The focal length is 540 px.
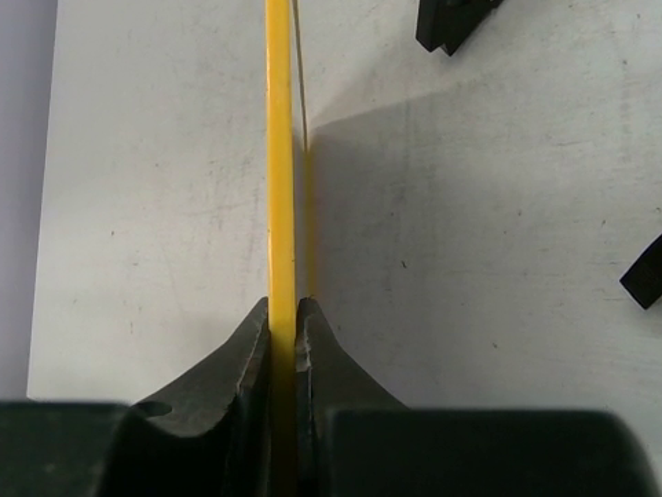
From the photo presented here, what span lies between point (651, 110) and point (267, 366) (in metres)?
0.178

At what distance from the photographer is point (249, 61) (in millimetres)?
394

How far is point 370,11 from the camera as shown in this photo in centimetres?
31.1

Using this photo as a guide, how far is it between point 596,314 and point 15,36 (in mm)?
850

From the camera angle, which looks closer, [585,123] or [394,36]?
[585,123]

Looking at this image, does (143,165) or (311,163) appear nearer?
(311,163)

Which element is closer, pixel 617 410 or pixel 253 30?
pixel 617 410

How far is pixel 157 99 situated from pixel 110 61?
14.0 cm

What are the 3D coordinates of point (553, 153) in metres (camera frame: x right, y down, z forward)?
(0.093, -0.039, 0.227)

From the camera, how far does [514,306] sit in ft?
0.766

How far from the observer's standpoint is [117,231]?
53.9 centimetres

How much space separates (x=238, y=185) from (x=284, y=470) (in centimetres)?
30.6

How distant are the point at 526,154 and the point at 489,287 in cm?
6.0

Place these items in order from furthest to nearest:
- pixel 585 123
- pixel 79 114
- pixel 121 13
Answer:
1. pixel 79 114
2. pixel 121 13
3. pixel 585 123

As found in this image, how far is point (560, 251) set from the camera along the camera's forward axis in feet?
0.726

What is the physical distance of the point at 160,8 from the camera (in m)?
0.512

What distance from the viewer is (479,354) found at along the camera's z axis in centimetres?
24.3

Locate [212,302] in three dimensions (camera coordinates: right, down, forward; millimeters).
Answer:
(-89, 40, 402)

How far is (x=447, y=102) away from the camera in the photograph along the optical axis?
0.268 m

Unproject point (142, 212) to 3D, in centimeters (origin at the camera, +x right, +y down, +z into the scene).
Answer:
(-17.7, -3.4, 50.1)

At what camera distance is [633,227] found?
7.99 inches

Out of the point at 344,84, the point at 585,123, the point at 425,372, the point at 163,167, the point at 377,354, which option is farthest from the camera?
the point at 163,167

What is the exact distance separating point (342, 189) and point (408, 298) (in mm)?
79
